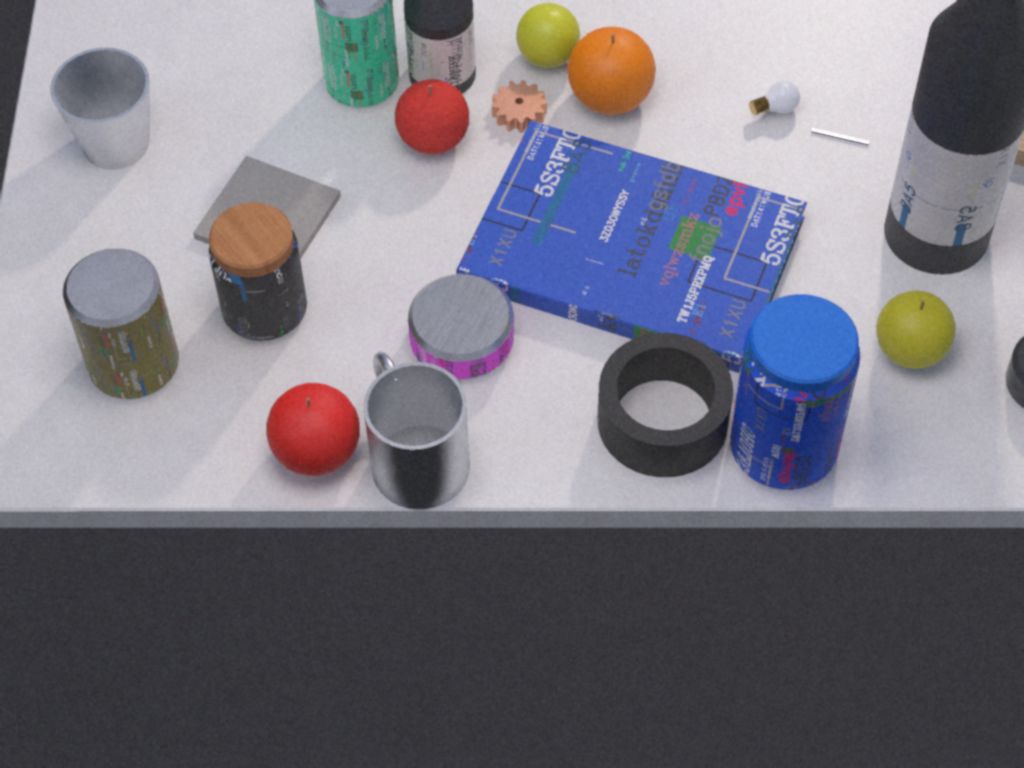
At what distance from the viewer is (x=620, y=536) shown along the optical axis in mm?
2395

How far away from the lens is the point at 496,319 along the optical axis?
1639 millimetres

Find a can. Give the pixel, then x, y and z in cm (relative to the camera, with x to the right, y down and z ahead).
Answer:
(461,325), at (-4.0, -4.6, 163.6)

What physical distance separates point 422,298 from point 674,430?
0.24 metres

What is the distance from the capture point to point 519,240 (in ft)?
5.57

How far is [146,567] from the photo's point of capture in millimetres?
2380

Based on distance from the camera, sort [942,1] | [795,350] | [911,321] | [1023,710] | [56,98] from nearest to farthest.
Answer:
[795,350]
[911,321]
[56,98]
[942,1]
[1023,710]

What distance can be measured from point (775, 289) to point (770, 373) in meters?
0.23

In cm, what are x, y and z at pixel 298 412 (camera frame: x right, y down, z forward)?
(-16.1, 2.2, 155.7)

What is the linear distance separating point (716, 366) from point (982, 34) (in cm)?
31.9

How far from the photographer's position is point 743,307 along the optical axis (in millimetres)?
1659

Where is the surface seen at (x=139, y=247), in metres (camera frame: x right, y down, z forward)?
(-0.312, -0.114, 1.725)

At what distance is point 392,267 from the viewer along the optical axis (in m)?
1.71

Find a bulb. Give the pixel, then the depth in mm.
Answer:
[777, 99], 1776 mm

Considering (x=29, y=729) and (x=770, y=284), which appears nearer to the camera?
(x=770, y=284)

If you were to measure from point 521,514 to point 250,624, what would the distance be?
826 millimetres

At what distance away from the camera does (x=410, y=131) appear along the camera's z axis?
1738 mm

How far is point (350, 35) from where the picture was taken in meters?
1.72

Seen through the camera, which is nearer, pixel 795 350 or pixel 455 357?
pixel 795 350
